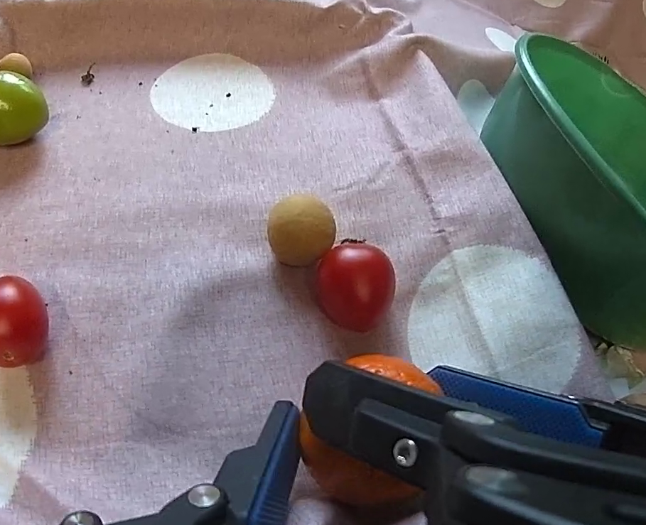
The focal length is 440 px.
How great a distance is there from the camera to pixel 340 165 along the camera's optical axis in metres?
0.202

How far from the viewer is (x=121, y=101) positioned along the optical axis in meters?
0.198

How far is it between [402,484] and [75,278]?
0.129 metres

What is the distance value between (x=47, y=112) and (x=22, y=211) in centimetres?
5.0

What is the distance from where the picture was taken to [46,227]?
0.149 metres

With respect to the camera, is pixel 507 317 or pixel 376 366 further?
pixel 507 317

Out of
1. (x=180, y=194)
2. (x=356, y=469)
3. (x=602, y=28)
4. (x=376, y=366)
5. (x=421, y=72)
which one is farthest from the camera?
(x=602, y=28)

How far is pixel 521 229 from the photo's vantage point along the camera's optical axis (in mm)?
170

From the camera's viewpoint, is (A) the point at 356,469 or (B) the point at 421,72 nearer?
(A) the point at 356,469

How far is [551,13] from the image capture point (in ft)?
1.485

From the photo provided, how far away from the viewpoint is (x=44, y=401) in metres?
0.115

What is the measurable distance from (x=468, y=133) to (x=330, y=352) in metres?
0.126

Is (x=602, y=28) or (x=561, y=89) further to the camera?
(x=602, y=28)

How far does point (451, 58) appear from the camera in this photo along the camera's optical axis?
25.9 cm

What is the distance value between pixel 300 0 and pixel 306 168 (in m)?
0.129

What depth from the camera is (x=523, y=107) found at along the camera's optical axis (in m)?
0.171

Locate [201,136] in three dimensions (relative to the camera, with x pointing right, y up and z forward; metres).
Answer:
(-0.059, 0.060, 0.197)

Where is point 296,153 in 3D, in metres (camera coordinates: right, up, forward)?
(-0.013, 0.052, 0.205)

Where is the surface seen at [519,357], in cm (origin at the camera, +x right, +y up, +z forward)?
(7.2, -3.4, 14.6)

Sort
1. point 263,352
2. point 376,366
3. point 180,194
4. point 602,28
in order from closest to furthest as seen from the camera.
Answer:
1. point 376,366
2. point 263,352
3. point 180,194
4. point 602,28

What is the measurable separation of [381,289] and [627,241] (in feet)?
0.313

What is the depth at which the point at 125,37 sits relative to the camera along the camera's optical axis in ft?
0.697
